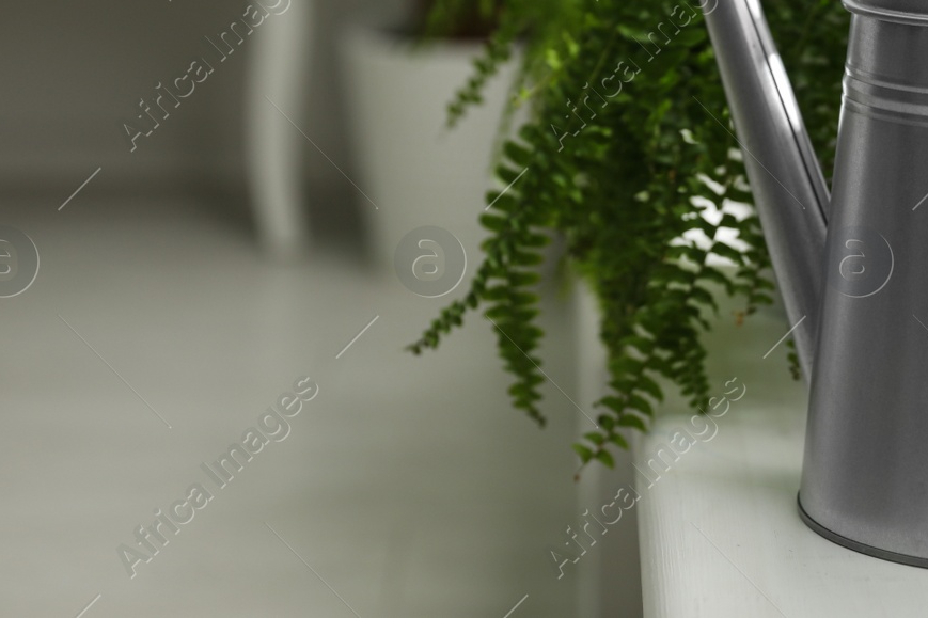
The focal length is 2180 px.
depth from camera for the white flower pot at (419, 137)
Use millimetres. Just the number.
2152
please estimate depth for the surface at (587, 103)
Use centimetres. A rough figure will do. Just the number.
91
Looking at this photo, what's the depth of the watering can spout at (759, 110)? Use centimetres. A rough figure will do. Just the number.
82
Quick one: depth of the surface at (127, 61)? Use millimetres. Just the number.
2608
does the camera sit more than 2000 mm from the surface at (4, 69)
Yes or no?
Yes
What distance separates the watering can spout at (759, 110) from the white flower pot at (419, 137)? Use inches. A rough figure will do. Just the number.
54
